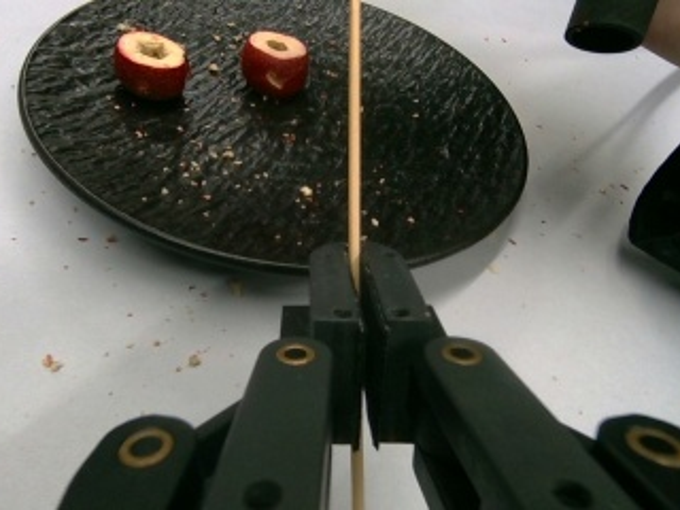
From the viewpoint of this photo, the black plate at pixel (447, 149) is 20.8 cm away.
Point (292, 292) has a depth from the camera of 15.5 cm.
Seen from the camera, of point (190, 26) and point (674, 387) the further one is point (190, 26).
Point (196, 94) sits 19.9 cm from the camera.
